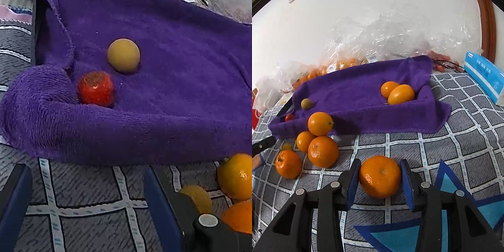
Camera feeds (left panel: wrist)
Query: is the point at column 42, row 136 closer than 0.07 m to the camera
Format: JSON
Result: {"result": false}
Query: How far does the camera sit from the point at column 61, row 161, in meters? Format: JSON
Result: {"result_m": 0.141}
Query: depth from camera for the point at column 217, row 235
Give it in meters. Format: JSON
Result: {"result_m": 0.074}
